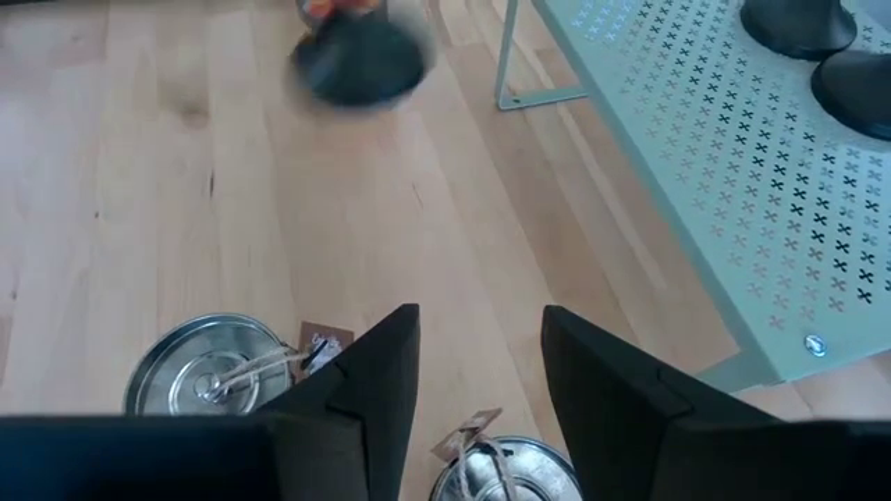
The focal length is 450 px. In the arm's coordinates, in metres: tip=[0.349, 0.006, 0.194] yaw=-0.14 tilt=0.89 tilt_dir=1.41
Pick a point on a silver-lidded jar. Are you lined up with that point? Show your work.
Silver-lidded jar: at (209, 369)
Where the gripper would land if lowered vertically: (451, 441)
Error right in the image: about -0.122 m
Error up in the image: about 0.021 m
Image right, in the arm's axes = (cos(yaw), sin(yaw)) = (cos(-0.14), sin(-0.14)) = (0.990, -0.140)
Image up, in the arm's axes = (-sin(yaw), cos(yaw)) = (0.140, 0.990)
Move = error right * image right + error up * image up = -0.122 * (0.990, -0.140) + 0.021 * (0.140, 0.990) = (-0.118, 0.038) m
Goal = tip + move = (0.349, 0.006) + (-0.118, 0.038) = (0.231, 0.044) m
Distance to move = sqrt((-0.118)^2 + 0.038^2) = 0.124 m
Lined up (within 0.02 m)? 0.124 >= 0.02, so no
